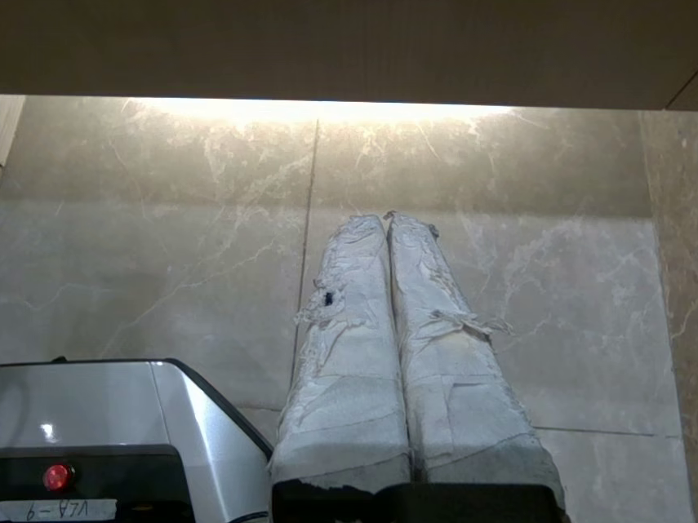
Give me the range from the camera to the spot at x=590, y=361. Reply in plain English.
The range from the camera to the spot at x=590, y=361 is 28.8 inches.
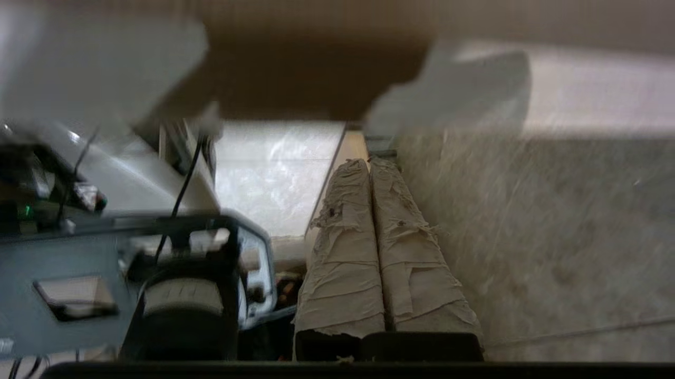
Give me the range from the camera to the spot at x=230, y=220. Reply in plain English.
The range from the camera to the spot at x=230, y=220 is 11.3 inches.
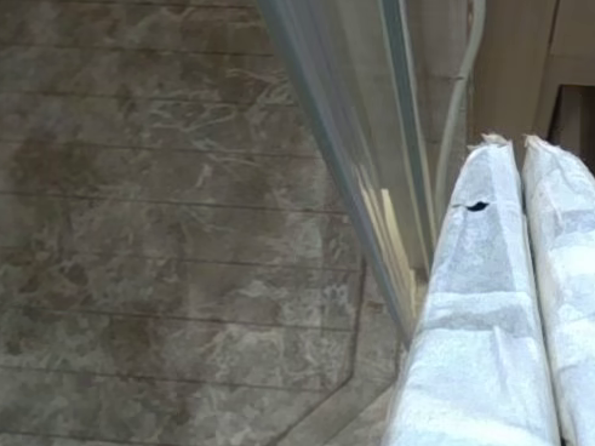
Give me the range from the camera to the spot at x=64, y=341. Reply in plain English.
The range from the camera to the spot at x=64, y=341 is 36.7 inches.
